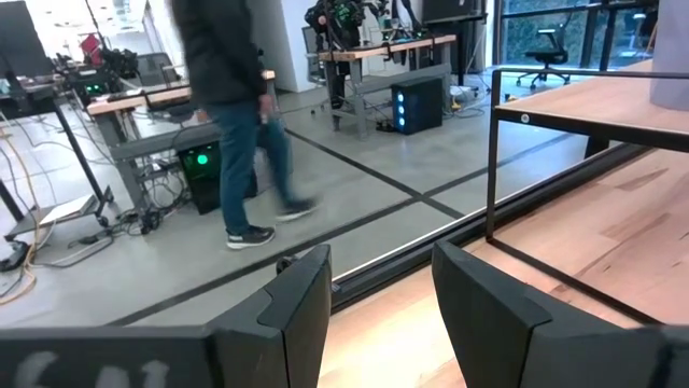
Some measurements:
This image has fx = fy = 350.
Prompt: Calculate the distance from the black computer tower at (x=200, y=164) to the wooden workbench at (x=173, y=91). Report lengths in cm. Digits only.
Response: 48.5

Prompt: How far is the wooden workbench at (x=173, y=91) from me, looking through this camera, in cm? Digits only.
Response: 219.7

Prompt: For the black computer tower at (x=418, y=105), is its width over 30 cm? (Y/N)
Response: Y

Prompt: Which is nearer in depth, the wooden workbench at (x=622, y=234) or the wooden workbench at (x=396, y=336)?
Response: wooden workbench at (x=396, y=336)

